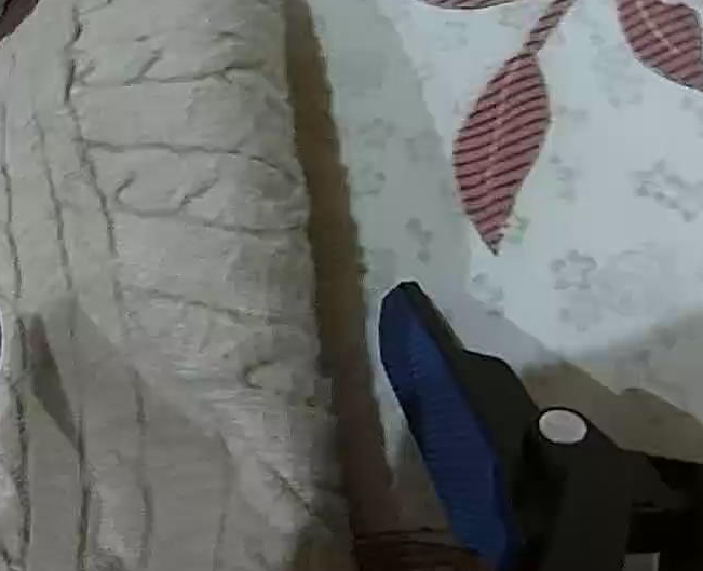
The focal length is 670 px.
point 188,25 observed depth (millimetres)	128
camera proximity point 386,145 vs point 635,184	point 635,184
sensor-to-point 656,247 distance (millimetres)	107
